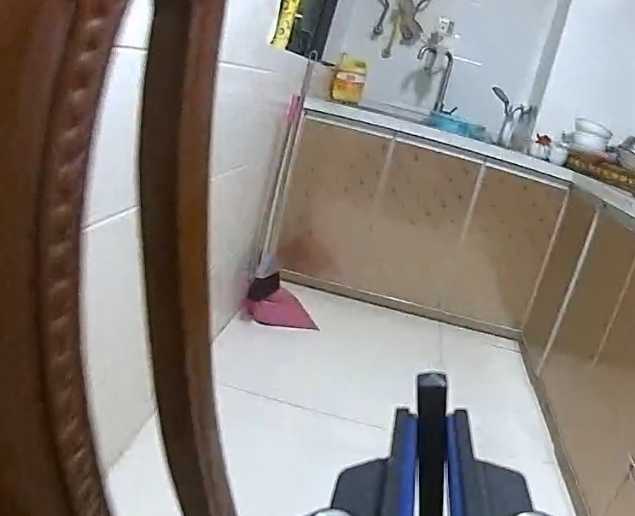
the point at <499, 89> distance to camera: 2.1 meters
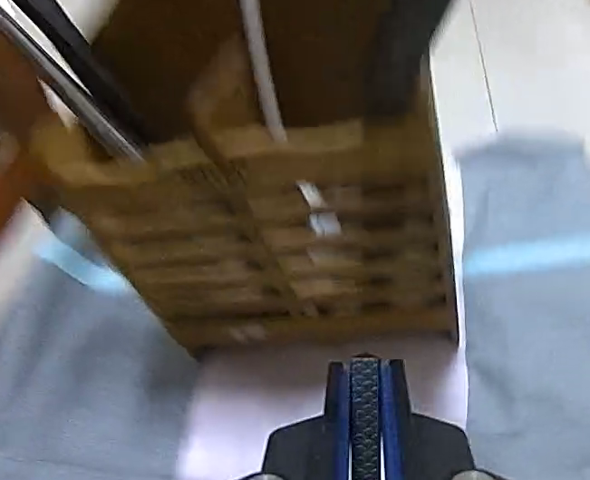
the point at <471, 7> distance to camera: 1.4 meters
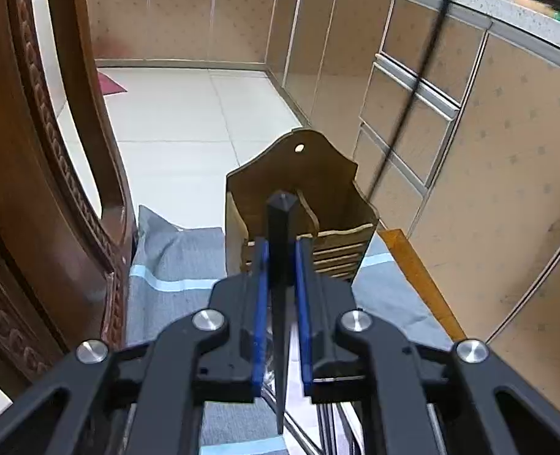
the point at <327, 11> distance to camera: 1.3 meters
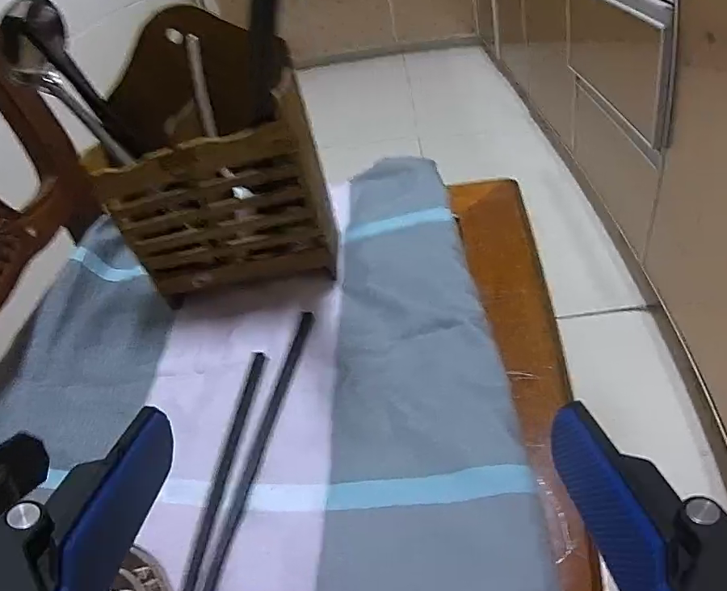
the point at <576, 249> distance to camera: 0.9 meters
